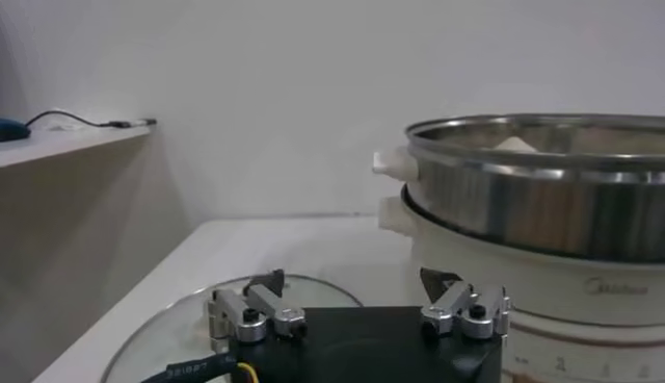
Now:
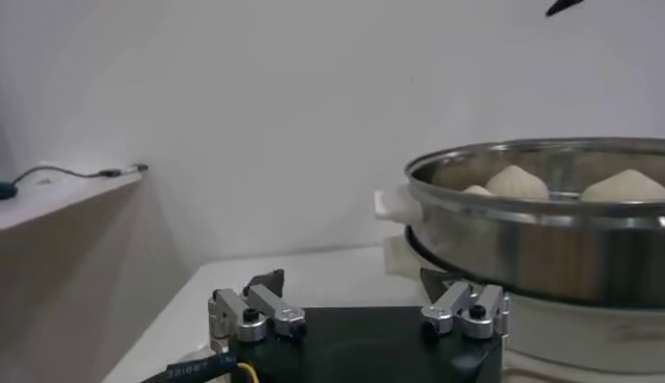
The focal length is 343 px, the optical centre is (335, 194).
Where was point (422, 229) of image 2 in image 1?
[417, 185]
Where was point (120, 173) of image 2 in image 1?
[129, 125]
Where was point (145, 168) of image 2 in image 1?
[154, 122]
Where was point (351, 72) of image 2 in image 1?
[364, 39]
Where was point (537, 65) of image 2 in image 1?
[553, 44]
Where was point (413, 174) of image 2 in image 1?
[413, 134]
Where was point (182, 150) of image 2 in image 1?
[190, 107]
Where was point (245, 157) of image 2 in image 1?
[252, 119]
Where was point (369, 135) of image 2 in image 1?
[376, 105]
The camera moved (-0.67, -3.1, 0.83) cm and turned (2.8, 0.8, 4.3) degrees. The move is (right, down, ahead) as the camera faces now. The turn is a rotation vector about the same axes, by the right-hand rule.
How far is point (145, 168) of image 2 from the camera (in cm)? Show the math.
In image 1: (154, 122)
Lens distortion: small
Corrected for the turn = (154, 122) rotated by (-2.8, -0.8, -4.3) degrees = (145, 153)
Shift in y = 153 - 168 = -15 px
Pixels from centre = 153 - 194 = -41 px
Depth = (focal length * move down - pixels from centre * move ahead) / shift = (343 * (-3.1) - (-41) * 0.83) / (-15) = (-1063.3 - (-34.03)) / (-15) = -1029.27 / (-15) = 68.6 cm
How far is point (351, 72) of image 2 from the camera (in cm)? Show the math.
In image 1: (364, 39)
Lens distortion: small
Corrected for the turn = (364, 39) rotated by (-2.8, -0.8, -4.3) degrees = (348, 57)
Shift in y = 57 - 72 = -15 px
Pixels from centre = 57 - 194 = -137 px
Depth = (focal length * move down - pixels from centre * move ahead) / shift = (343 * (-3.1) - (-137) * 0.83) / (-15) = (-1063.3 - (-113.71)) / (-15) = -949.59 / (-15) = 63.3 cm
